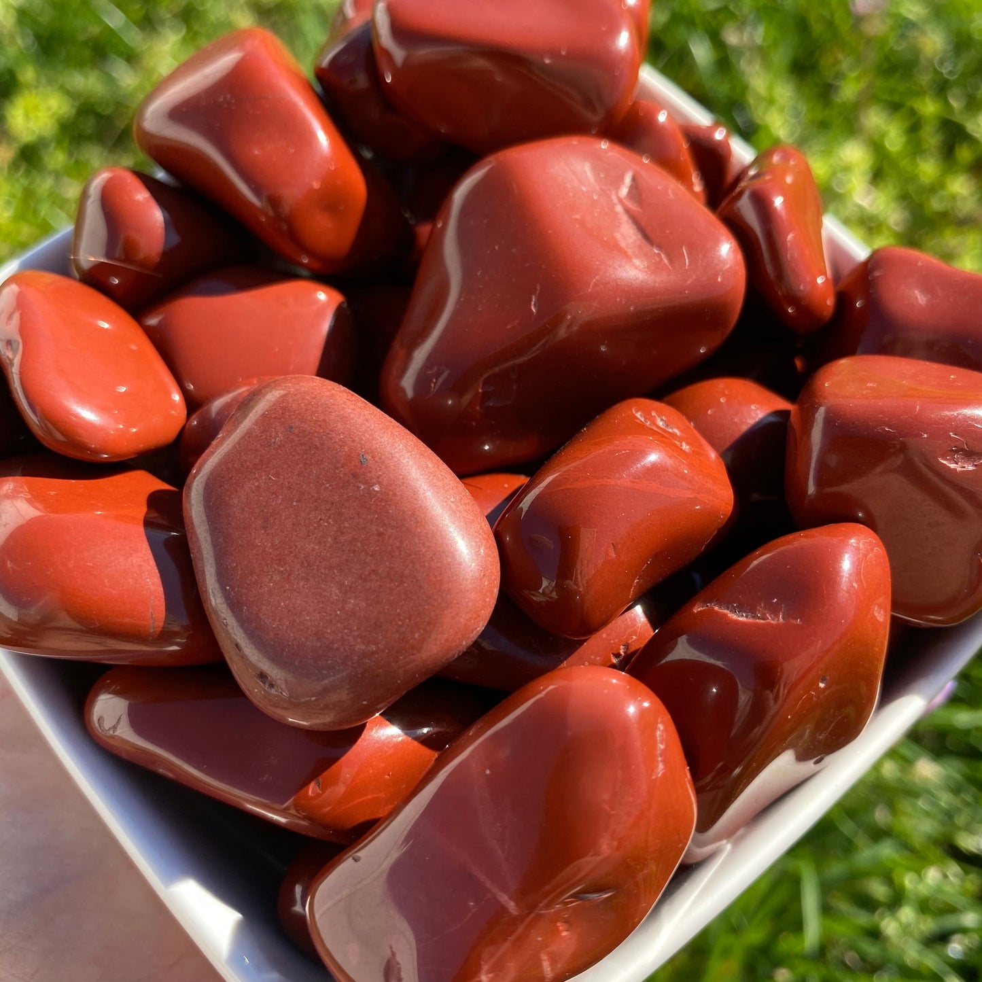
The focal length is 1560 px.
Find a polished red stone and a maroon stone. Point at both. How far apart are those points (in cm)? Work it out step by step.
Polished red stone: pixel (274, 750), depth ≈ 12.4 cm
Maroon stone: pixel (335, 555), depth ≈ 11.9 cm
Offset across the image ≈ 1.7 cm
Depth offset = 12.4 - 11.9 = 0.5 cm
Total distance = sqrt(offset across the image^2 + depth offset^2) = sqrt(1.7^2 + 0.5^2) = 1.8 cm
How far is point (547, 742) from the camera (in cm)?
11.3
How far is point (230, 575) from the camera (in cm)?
12.0
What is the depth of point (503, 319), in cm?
12.8
